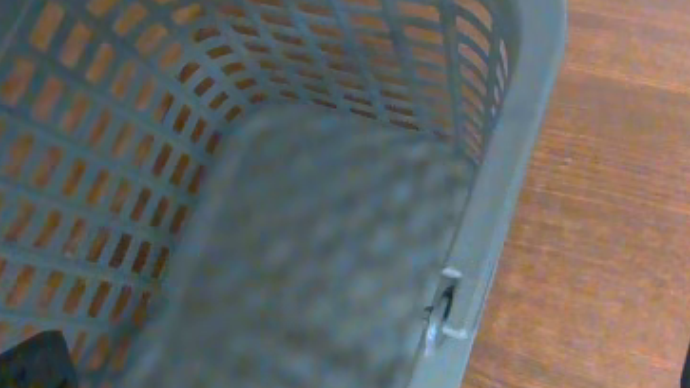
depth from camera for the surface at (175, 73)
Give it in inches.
18 inches
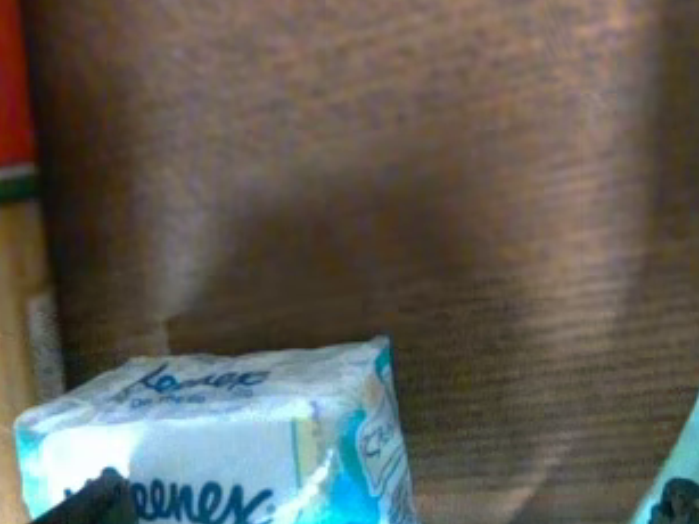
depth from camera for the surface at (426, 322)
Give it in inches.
5 inches
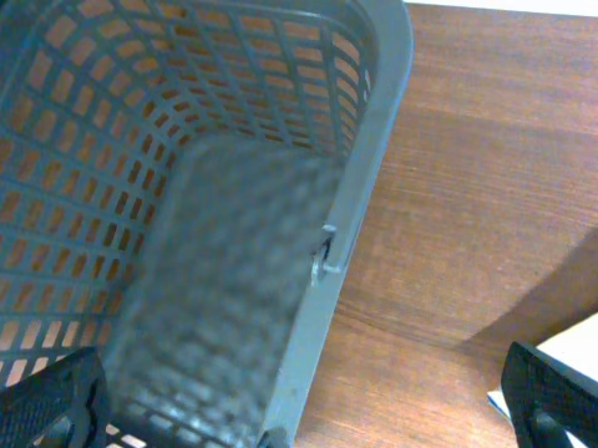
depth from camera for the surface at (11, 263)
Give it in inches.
14 inches
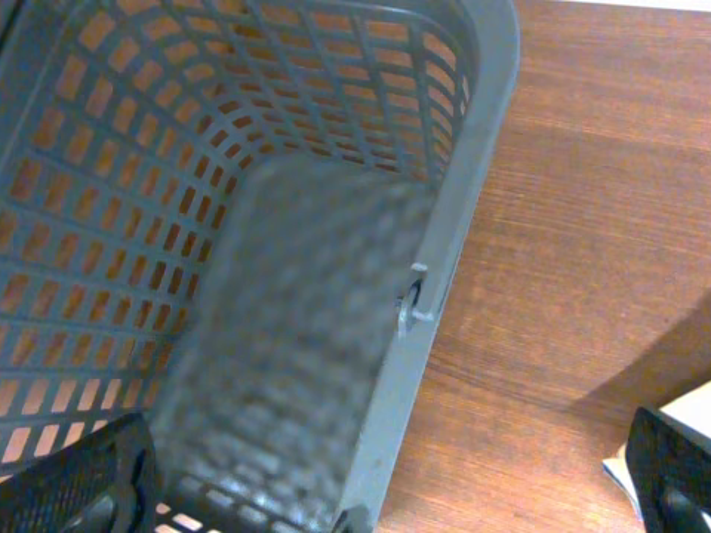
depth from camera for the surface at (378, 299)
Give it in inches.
18 inches
